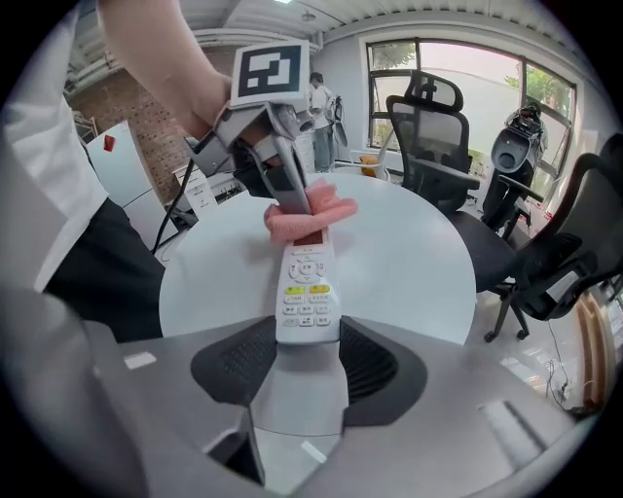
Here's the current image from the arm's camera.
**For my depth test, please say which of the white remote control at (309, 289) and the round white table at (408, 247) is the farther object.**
The round white table.

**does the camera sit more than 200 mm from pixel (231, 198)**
Yes.

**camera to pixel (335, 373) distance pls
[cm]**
8.5 cm.

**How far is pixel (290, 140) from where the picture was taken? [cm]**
14.3 cm.

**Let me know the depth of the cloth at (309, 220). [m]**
0.159 m.

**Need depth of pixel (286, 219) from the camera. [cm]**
15.9 cm.

